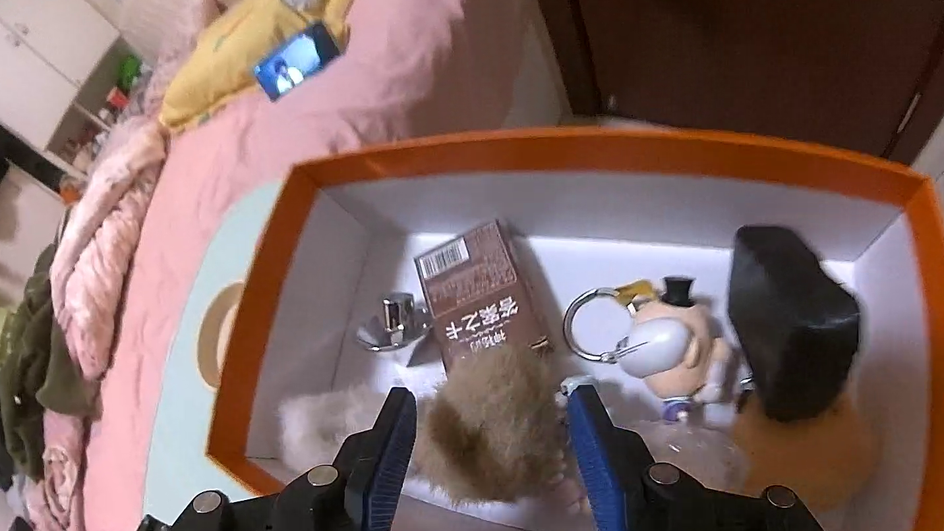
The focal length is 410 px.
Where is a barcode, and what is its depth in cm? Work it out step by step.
Position in the image: (443, 257)
Edge pixels: (421, 270), (466, 248)
Size in pixels = √((466 - 421)² + (270 - 248)²) = 50 px
Actual size ≈ 2.1 cm
Distance from the camera = focal length · actual size / size in pixels = 410 · 2.1 / 50 = 17.2 cm
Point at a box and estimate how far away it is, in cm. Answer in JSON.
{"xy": [623, 154], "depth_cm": 11.8}
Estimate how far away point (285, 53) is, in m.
0.48
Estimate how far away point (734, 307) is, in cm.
12.2
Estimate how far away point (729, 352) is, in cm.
11.6
